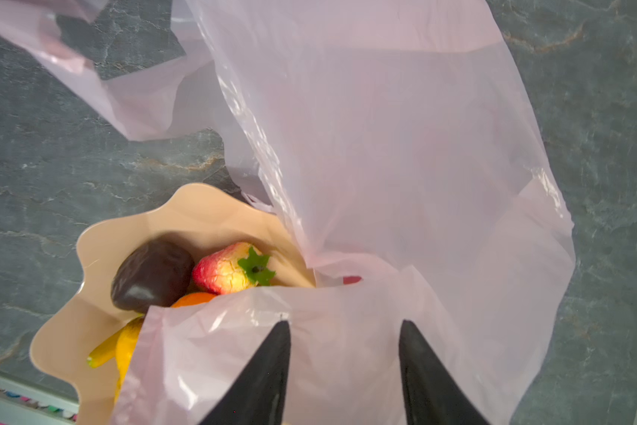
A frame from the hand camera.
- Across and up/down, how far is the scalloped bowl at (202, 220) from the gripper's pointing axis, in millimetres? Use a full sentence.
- The sideways and vertical offset from the gripper's axis to the scalloped bowl at (202, 220) is 137 mm left and 41 mm down.
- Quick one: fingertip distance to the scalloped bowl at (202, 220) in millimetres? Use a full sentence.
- Distance from the claw tips to the scalloped bowl at (202, 220) is estimated at 204 mm.
